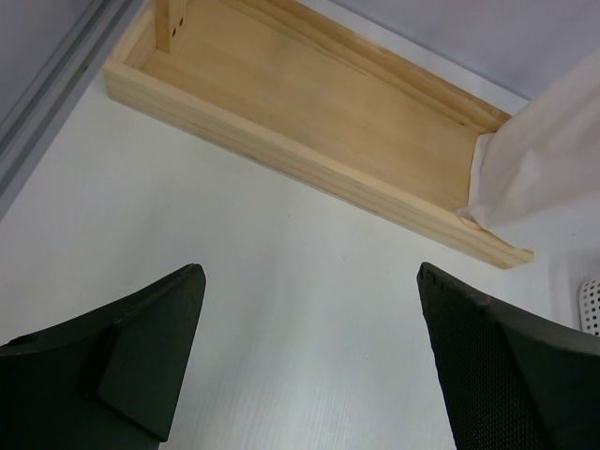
Prompt: What is the distance between the camera and point (249,292) in cm? No need to be exact. Write numbers in words.
Response: Forty centimetres.

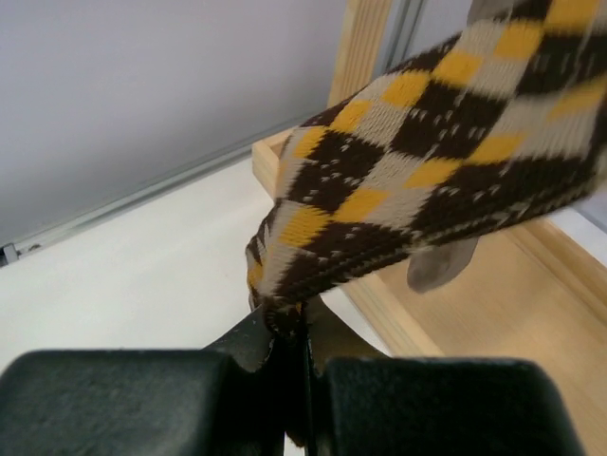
Prompt: What is the distance between the camera and point (66,238) in cm? No need to be exact. Write numbers in words.
Response: Forty centimetres.

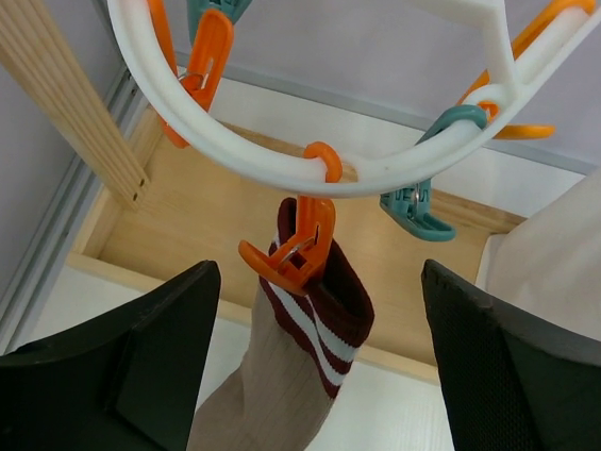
Prompt: What is the distance between the camera and point (119,184) in cm? No need to be exact. Write numbers in words.
Response: Forty-eight centimetres.

